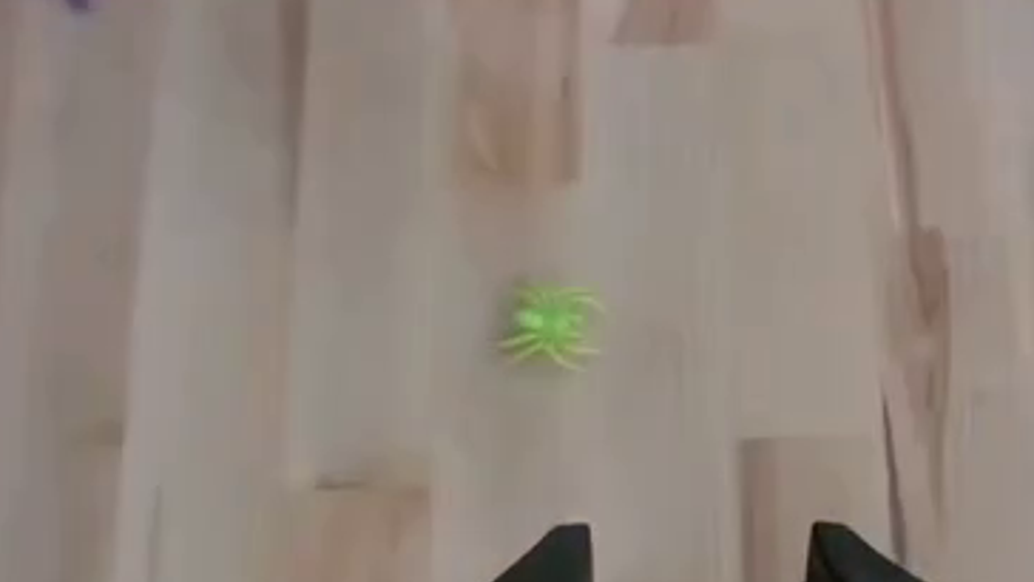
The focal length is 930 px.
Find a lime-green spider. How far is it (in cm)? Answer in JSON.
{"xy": [549, 325], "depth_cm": 27.2}
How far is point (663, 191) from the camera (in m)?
0.283
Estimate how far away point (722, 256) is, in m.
0.279
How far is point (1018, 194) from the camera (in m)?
0.285
